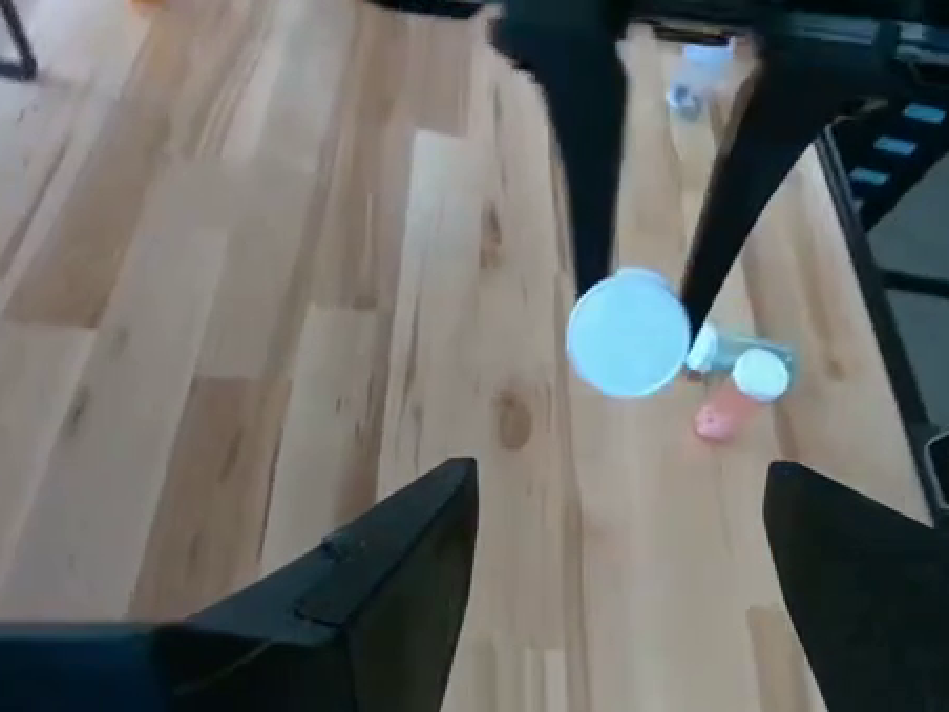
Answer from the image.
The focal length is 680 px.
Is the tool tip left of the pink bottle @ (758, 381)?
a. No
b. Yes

b

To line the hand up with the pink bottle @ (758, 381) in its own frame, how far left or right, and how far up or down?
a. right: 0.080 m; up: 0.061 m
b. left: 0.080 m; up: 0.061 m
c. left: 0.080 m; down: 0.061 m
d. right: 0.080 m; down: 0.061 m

d

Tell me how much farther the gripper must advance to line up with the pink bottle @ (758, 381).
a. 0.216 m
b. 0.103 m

a

